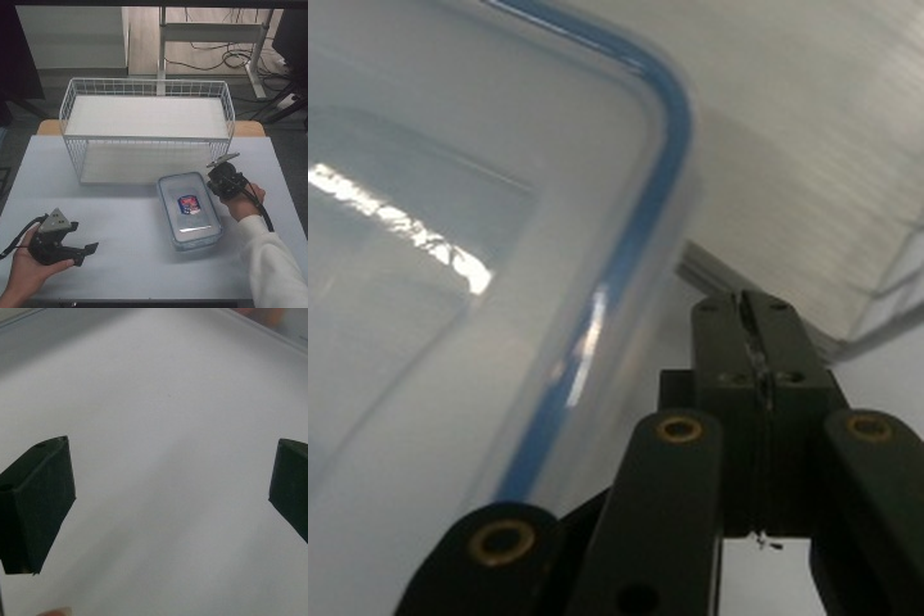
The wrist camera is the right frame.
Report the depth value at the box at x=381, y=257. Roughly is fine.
0.16 metres, roughly.
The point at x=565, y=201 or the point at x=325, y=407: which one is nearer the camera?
The point at x=325, y=407, it seems.
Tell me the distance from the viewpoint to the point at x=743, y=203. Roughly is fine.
I'd say 0.15 metres.
